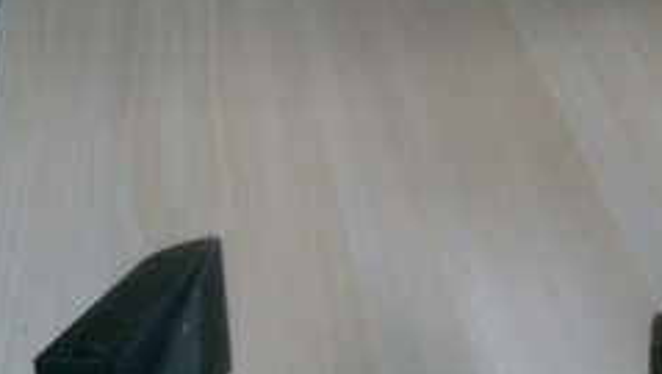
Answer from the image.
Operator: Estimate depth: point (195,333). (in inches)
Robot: Approximately 3.3 inches.
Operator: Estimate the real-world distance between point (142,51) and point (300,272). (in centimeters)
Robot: Approximately 10.7 centimeters.
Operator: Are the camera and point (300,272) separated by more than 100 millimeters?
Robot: Yes.
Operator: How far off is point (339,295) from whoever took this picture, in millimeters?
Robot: Approximately 165 millimeters.
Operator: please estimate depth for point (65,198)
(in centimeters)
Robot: Approximately 18.8 centimeters.
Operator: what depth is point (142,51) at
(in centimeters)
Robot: Approximately 22.4 centimeters.
